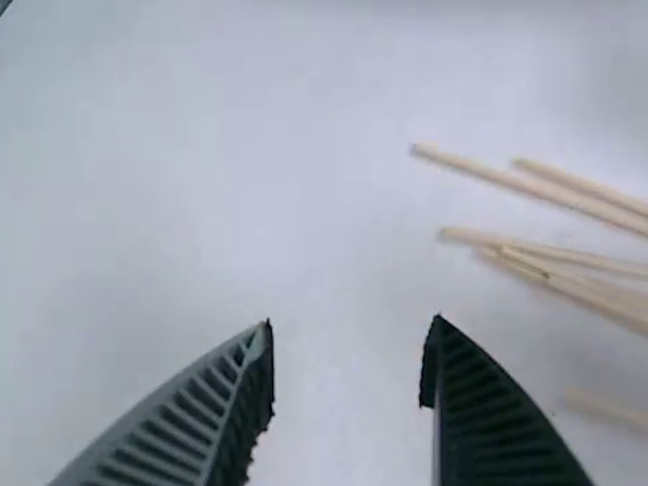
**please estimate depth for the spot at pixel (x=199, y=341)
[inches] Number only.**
11.8

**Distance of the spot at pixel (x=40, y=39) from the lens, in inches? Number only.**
18.4

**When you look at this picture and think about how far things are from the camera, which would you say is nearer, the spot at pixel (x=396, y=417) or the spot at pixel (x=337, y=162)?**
spot at pixel (x=396, y=417)

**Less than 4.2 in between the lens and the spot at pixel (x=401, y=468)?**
no

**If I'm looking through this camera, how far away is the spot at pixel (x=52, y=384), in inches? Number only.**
12.0

